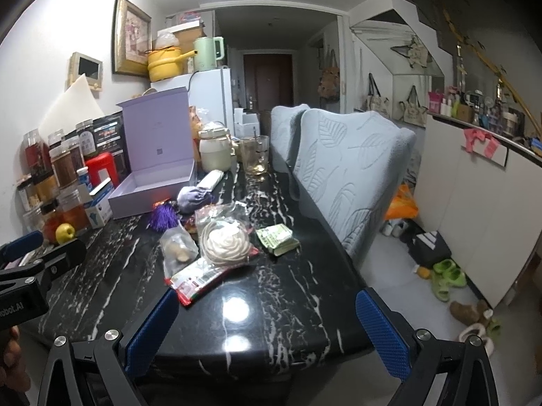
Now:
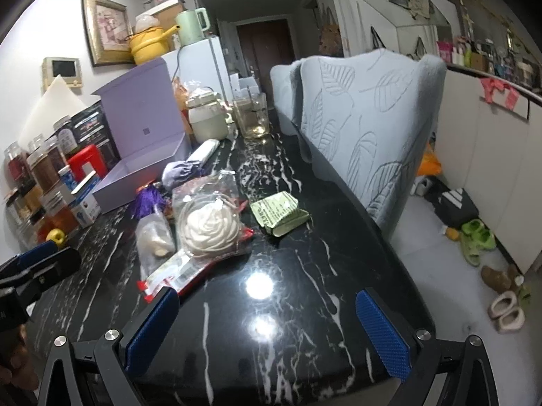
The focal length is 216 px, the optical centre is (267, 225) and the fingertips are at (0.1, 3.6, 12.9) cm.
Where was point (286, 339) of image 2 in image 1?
[283, 321]
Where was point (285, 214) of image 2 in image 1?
[283, 240]
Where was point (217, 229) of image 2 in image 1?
[234, 245]
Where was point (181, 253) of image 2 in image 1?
[202, 260]
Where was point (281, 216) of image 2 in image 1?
[279, 241]
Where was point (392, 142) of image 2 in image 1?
[366, 194]
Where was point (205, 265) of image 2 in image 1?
[223, 270]
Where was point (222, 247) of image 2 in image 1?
[237, 258]
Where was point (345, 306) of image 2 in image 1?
[323, 302]
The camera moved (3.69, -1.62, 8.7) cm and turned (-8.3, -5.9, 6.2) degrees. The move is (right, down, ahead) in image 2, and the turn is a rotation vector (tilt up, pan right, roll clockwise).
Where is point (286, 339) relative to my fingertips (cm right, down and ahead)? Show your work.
In image 1: (283, 321)
Lens distortion: large, but it mostly cancels out here
With the camera's turn undone = (283, 321) rotated by (8.3, 5.9, -6.2) degrees = (313, 283)
Shift in y = 283 - 339 = -56 px
Pixels from centre = 283 - 225 = 58 px
Depth = (focal length * move down - pixels from centre * move ahead) / shift = (216 * (-1.62) - 58 * 8.7) / (-56) = (-349.92 - 504.6) / (-56) = -854.52 / (-56) = 15.3 cm
Right of the camera: about 1.5 cm
Down from the camera: about 9.1 cm
Offset = (right, down, depth) - fingertips = (1.5, 9.1, 15.3) - (0.1, 3.6, 12.9) = (1.4, 5.5, 2.4) cm
Between the fingers? no
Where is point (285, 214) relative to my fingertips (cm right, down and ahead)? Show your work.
In image 1: (283, 240)
Lens distortion: small
With the camera's turn undone = (283, 240) rotated by (8.3, 5.9, -6.2) degrees = (305, 206)
Shift in x = 305 - 285 = 20 px
Pixels from centre = 305 - 267 = 38 px
Depth = (focal length * move right - pixels from centre * move ahead) / shift = (216 * 3.69 - 38 * 8.7) / 20 = (797.04 - 330.6) / 20 = 466.44 / 20 = 23.3 cm
Right of the camera = (x - centre x) * depth / focal length = (285 - 267) * 23.3 / 216 = 1.9 cm
Down from the camera = (y - centre y) * depth / focal length = (214 - 225) * 23.3 / 216 = -1.2 cm
Offset = (right, down, depth) - fingertips = (1.9, -1.2, 23.3) - (0.1, 3.6, 12.9) = (1.8, -4.8, 10.4) cm
Between the fingers? no
